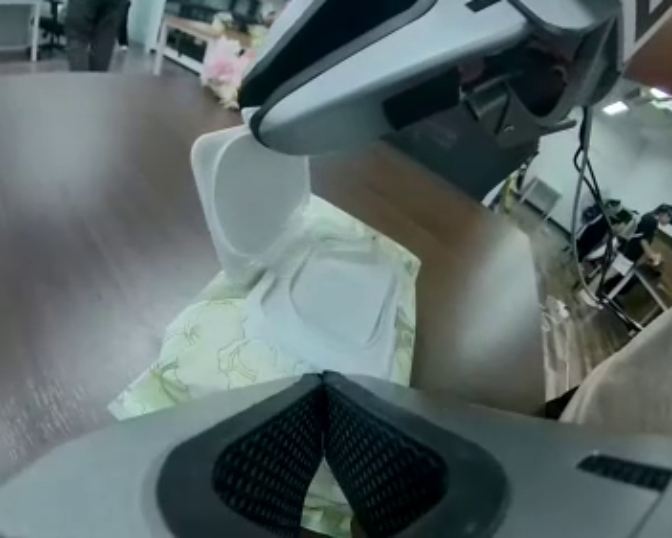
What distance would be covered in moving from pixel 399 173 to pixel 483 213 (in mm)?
239

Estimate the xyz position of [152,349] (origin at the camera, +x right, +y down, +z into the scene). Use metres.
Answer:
(-0.098, 0.046, 0.139)

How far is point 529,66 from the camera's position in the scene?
0.257ft

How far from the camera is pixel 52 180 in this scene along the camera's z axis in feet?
0.559

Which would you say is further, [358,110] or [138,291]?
[138,291]

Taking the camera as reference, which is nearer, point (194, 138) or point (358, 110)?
point (358, 110)

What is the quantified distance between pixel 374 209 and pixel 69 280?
343mm

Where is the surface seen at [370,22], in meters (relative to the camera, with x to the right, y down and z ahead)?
(0.018, -0.114, 0.107)

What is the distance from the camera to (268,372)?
103 mm

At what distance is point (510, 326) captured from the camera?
0.323 meters

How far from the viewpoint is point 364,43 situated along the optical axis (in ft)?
0.266

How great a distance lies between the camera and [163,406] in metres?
0.093

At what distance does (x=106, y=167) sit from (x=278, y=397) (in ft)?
0.869

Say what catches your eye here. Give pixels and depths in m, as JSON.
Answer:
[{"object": "wet wipes pack", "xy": [209, 357], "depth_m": 0.098}]

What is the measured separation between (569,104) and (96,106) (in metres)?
0.480

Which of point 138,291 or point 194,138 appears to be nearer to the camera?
point 138,291

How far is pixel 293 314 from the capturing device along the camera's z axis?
0.396 feet

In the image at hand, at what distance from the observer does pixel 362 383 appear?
4.35 inches
